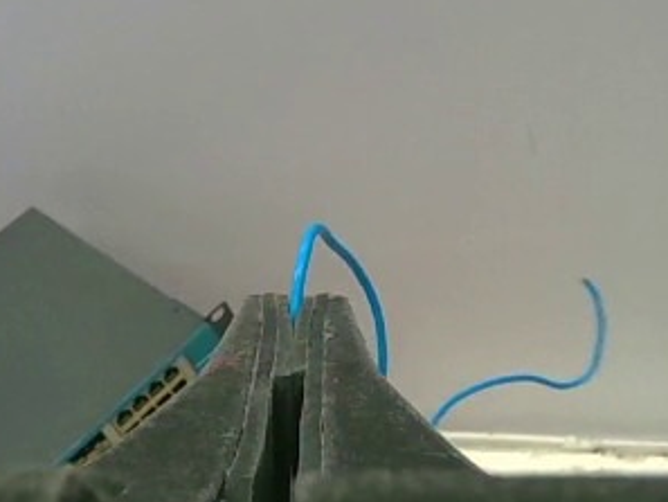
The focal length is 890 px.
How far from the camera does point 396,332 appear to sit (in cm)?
82.5

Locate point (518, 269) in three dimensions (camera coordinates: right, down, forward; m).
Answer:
(0.152, 0.014, 0.731)

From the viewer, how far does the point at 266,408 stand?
9.5cm

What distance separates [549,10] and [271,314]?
0.501m

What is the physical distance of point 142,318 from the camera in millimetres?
645

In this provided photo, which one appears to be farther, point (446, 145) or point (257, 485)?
point (446, 145)

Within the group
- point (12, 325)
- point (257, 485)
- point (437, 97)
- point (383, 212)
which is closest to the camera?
point (257, 485)

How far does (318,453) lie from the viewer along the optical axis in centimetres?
8.2

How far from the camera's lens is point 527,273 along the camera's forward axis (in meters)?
0.732

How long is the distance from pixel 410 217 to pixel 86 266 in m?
0.266

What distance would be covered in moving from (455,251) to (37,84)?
1.267 ft

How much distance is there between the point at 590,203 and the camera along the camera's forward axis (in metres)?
0.669

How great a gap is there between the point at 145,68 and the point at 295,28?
14.2cm

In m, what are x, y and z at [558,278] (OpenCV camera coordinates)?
(0.184, 0.022, 0.725)

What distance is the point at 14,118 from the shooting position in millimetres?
792

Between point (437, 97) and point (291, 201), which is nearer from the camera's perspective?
point (437, 97)

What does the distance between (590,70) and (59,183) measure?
496mm

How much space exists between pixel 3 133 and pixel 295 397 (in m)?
0.781

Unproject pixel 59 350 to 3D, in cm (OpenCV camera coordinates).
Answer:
(-20.0, 7.2, 64.9)

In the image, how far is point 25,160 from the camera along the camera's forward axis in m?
0.822

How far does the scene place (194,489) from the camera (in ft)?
0.236

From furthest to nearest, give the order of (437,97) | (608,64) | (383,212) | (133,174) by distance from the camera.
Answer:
(133,174) → (383,212) → (437,97) → (608,64)
